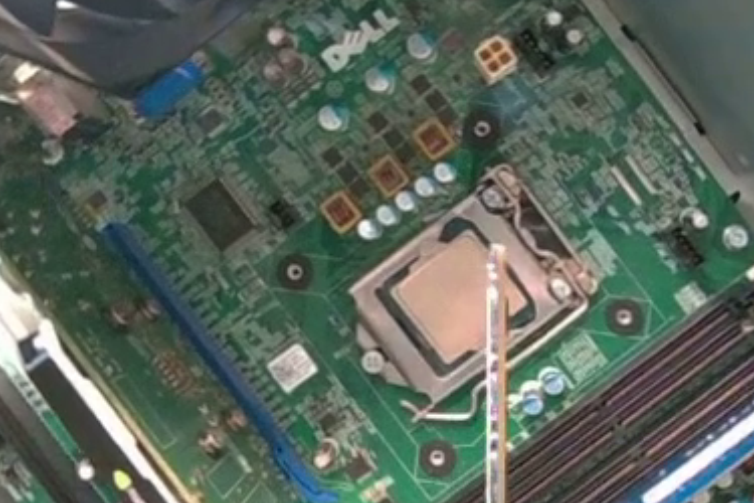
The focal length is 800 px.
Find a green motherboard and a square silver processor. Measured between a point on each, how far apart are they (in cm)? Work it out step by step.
Green motherboard: pixel (252, 252), depth ~ 25.6 cm
Square silver processor: pixel (421, 302), depth ~ 25.0 cm
Difference in the image plane ~ 5.7 cm
Depth difference = 25.6 - 25.0 = 0.6 cm
Distance = sqrt(difference in the image plane**2 + depth difference**2) = sqrt(5.7**2 + 0.6**2) = 5.7 cm
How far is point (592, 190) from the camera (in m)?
0.25
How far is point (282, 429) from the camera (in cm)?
25.7
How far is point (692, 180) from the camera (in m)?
0.25
